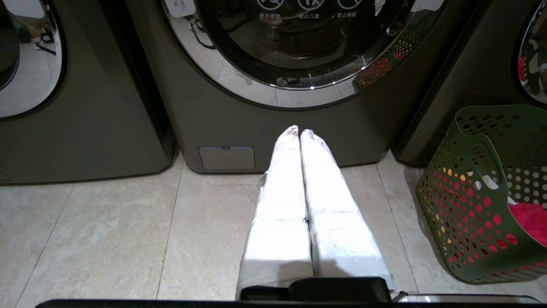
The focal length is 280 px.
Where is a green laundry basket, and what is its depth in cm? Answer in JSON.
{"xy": [487, 167], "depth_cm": 56.8}
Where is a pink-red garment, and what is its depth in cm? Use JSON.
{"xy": [528, 213], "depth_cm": 67.5}
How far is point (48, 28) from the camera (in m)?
0.505
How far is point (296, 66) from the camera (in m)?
0.612
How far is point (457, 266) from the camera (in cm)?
68.7
